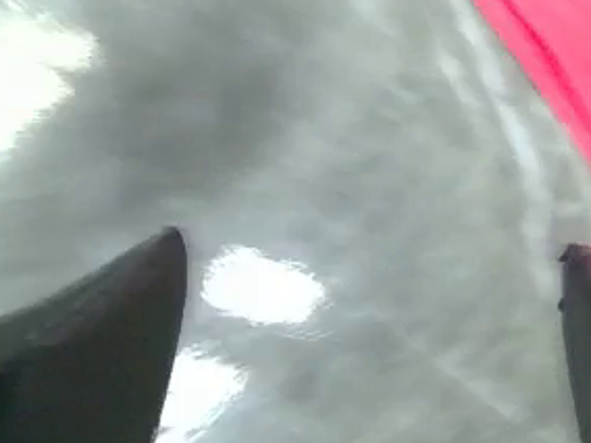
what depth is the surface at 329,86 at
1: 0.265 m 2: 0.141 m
1

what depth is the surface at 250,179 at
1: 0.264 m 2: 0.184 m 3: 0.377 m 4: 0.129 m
1

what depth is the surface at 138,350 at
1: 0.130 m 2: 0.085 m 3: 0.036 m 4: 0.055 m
1

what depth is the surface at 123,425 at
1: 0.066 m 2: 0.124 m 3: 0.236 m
2

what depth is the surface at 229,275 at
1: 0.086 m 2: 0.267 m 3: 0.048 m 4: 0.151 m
2

